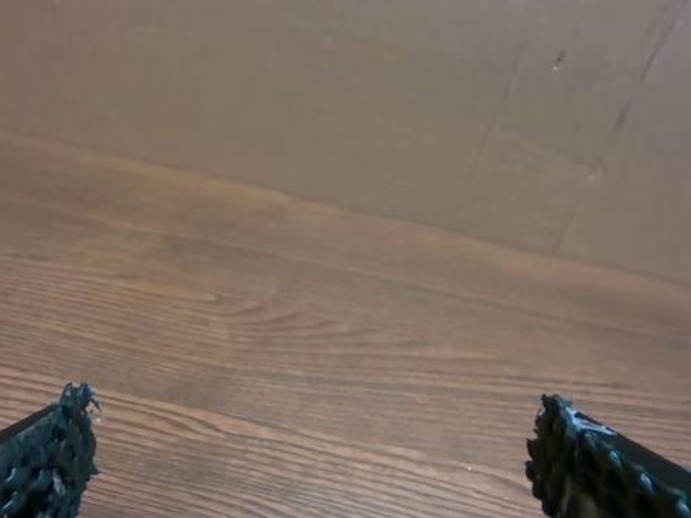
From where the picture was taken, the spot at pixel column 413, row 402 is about 0.35m away.
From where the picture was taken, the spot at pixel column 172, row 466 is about 0.26m away.
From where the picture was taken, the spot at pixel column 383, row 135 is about 0.58m away.
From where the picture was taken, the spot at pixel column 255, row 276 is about 0.44m away.
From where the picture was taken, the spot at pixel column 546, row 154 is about 0.59m away.
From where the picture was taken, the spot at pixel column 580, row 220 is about 0.63m away.
